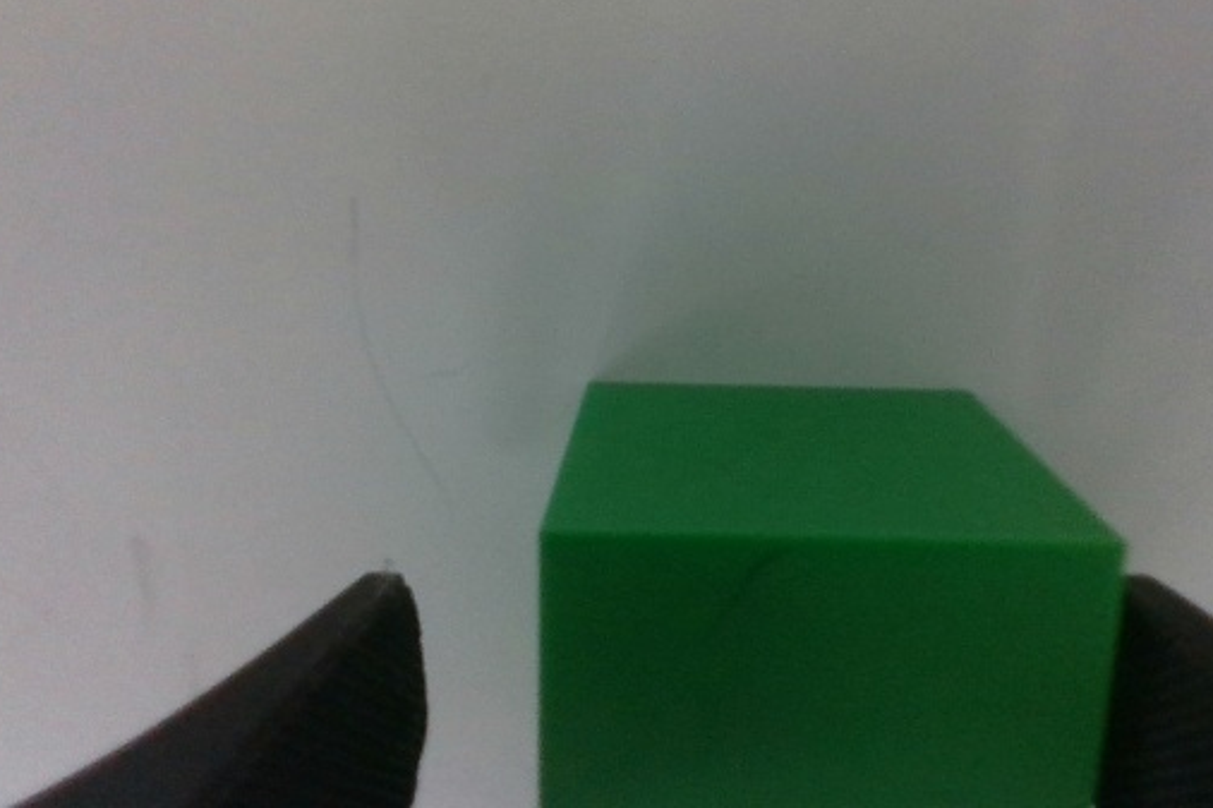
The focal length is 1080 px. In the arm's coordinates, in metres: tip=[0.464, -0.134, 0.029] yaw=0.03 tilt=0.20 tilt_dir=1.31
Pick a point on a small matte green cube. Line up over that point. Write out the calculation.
Small matte green cube: at (825, 593)
Where the gripper would land: (743, 674)
Offset right in the picture ~ 0.005 m
Offset up in the picture ~ 0.018 m
Picture right, in the arm's axes = (cos(yaw), sin(yaw)) = (cos(0.03), sin(0.03)) = (1.000, 0.030)
Picture up, in the arm's axes = (-sin(yaw), cos(yaw)) = (-0.030, 1.000)
Move = offset right * picture right + offset up * picture up = 0.005 * (1.000, 0.030) + 0.018 * (-0.030, 1.000) = (0.004, 0.018) m
Goal = tip + move = (0.464, -0.134) + (0.004, 0.018) = (0.468, -0.116) m
Distance to move = sqrt(0.004**2 + 0.018**2) = 0.018 m
Lined up already (within 0.02 m)? 0.018 < 0.02, so yes
